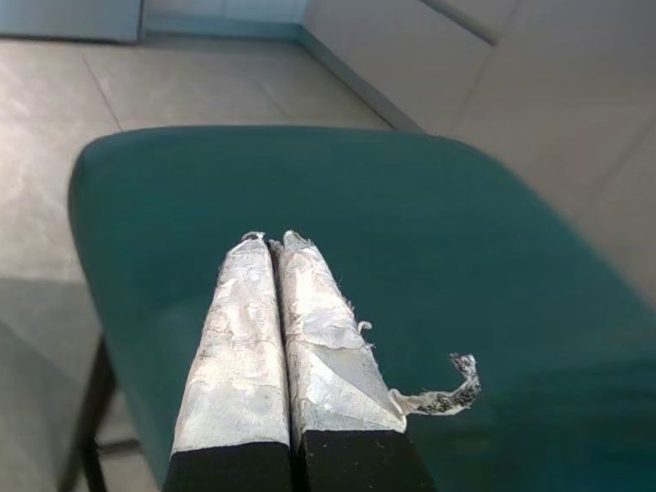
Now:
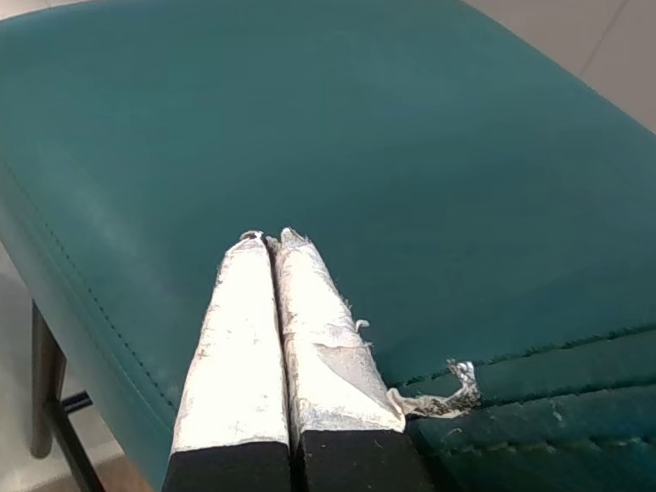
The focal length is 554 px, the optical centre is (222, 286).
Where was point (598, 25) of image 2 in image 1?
[614, 163]
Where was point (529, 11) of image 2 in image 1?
[550, 138]
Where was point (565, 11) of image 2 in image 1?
[584, 145]
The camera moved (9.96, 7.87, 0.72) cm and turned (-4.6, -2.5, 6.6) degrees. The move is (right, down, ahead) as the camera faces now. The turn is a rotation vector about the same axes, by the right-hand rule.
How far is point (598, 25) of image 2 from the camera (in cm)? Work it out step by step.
Same point in image 1: (614, 163)
Lens distortion: too large to triangulate
Depth ≈ 120.3 cm
